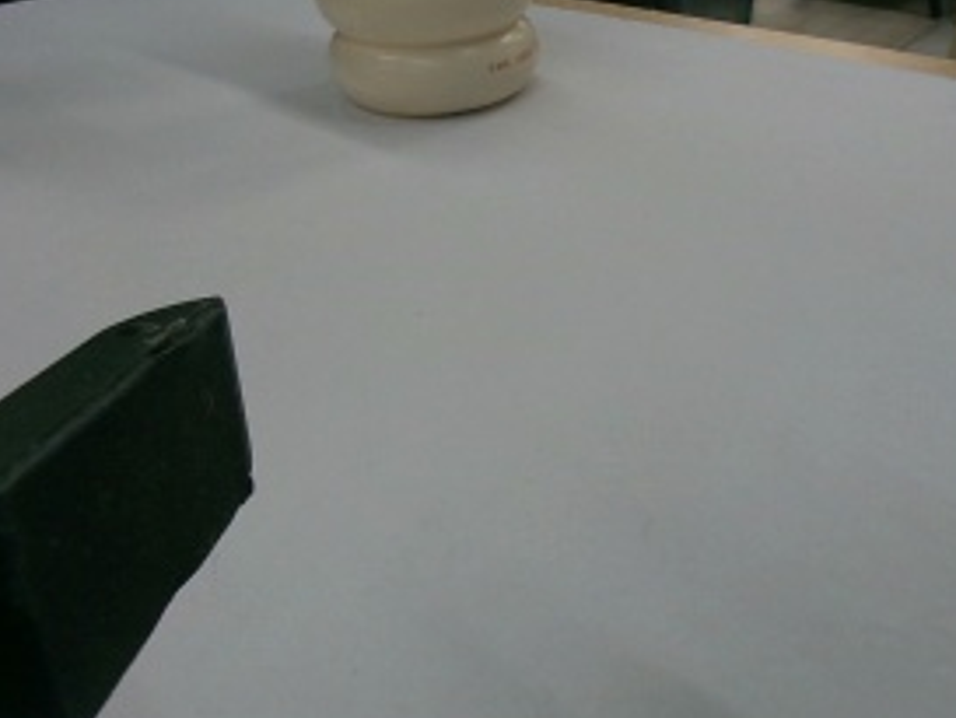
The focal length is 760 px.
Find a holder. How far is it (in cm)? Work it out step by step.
Location: (425, 26)
Edges: (323, 17), (527, 17)
Size in pixels = 527 - 323 = 204 px
Actual size ~ 9.3 cm
Depth = focal length * actual size / size in pixels = 760 * 9.3 / 204 = 34.6 cm
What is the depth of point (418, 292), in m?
0.242
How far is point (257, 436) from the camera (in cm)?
19.2
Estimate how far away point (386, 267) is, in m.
0.254
